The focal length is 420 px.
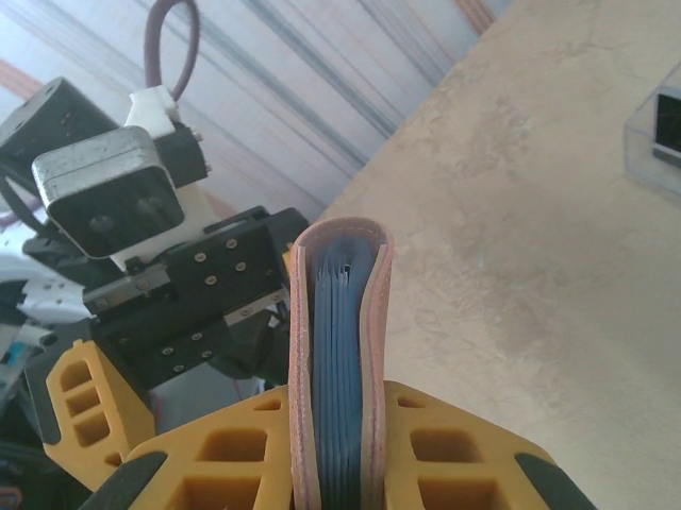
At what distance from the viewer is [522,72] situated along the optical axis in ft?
1.673

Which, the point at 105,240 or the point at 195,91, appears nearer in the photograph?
the point at 105,240

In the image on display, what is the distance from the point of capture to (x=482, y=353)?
360 mm

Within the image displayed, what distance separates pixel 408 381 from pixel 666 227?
9.68 inches

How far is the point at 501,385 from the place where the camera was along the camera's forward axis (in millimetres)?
333

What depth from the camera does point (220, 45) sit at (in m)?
0.611

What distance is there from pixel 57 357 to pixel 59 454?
3.9cm

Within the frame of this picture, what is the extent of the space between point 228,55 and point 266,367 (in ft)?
1.489

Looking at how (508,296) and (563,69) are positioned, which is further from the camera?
(563,69)

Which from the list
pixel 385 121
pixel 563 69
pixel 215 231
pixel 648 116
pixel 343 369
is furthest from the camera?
pixel 385 121

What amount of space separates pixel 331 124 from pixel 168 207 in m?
0.598

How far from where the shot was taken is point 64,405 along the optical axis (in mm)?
154

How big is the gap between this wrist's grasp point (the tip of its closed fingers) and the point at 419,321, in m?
0.351

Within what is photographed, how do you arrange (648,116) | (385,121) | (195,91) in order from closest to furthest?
(648,116) < (195,91) < (385,121)

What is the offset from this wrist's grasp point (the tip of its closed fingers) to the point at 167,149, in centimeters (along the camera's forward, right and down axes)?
(6.5, -6.6, -7.3)

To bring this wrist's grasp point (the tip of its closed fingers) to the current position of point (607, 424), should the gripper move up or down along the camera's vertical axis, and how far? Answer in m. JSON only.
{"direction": "down", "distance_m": 0.078}

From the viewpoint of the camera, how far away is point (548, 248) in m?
0.364

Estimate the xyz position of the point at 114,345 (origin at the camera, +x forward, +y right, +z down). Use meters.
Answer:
(0.192, -0.103, 0.043)

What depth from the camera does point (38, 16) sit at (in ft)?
1.784

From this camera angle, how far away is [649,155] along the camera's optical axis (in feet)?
1.107

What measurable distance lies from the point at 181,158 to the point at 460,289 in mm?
319

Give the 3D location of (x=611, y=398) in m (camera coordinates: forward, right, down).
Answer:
(0.274, 0.180, 0.097)

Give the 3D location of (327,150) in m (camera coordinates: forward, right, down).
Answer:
(0.734, -0.019, -0.179)

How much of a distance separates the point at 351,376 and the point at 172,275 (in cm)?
14.5

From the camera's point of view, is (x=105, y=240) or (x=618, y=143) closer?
(x=105, y=240)

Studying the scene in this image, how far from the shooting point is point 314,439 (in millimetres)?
64

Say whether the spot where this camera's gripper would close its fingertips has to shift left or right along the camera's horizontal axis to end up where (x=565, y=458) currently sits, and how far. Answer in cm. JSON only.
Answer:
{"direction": "right", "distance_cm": 15.0}
